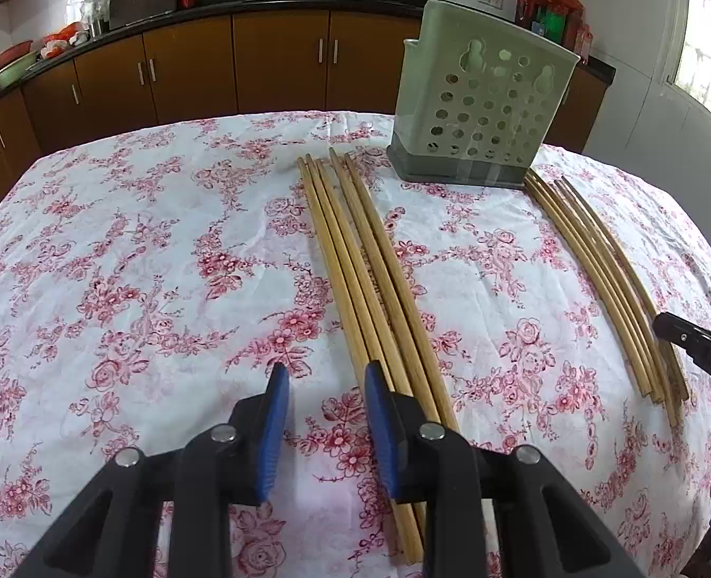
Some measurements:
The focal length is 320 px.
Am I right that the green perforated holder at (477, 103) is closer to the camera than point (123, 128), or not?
Yes.
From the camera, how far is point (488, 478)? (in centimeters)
Roughly 6.7 centimeters.
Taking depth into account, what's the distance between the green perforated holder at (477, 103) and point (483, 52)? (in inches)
Roughly 1.6 inches.
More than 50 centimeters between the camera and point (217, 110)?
Yes.
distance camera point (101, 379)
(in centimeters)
Roughly 11.5 centimeters.
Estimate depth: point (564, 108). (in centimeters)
Roughly 125.9 centimeters.
